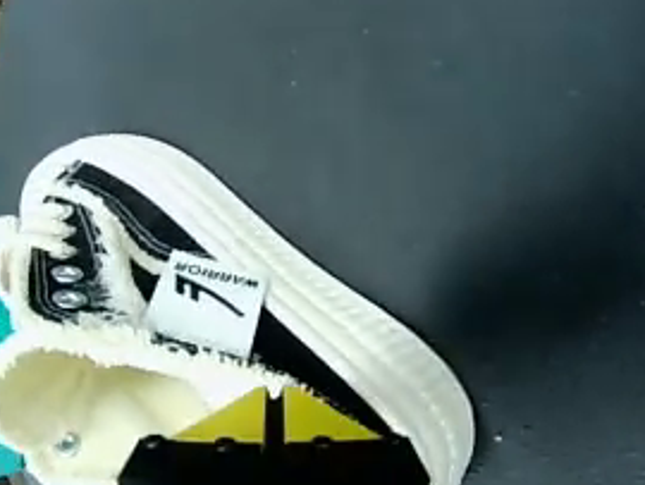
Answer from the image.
measured depth of pixel column 421, row 376	15.5 centimetres
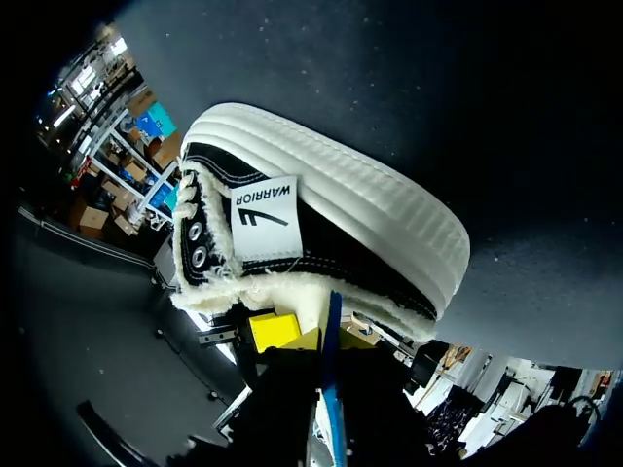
measured depth of pixel column 211, row 130	10.7 centimetres
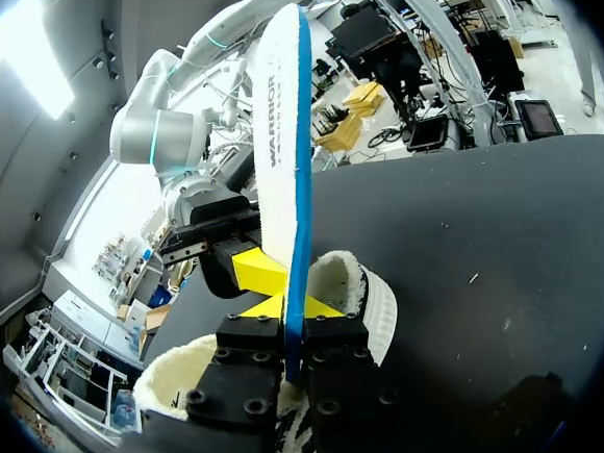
measured depth of pixel column 338, row 366	6.5 centimetres
